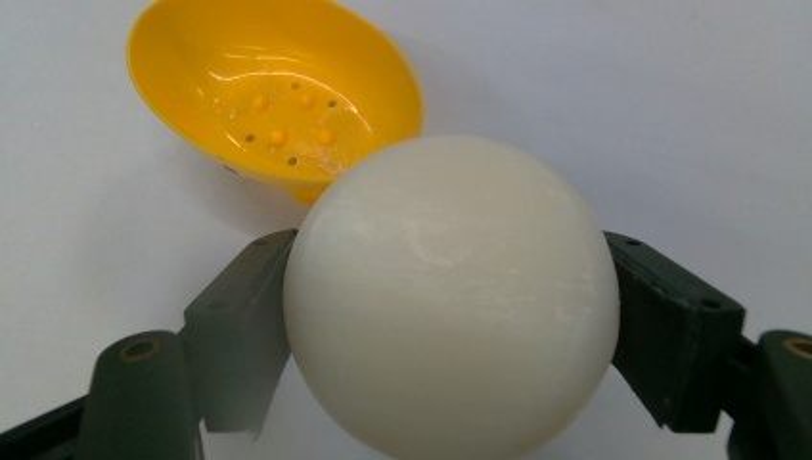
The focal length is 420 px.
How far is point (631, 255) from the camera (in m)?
0.083
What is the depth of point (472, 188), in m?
0.077
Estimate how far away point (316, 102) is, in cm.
18.5
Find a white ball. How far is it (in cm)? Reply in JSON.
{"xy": [452, 317], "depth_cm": 7.0}
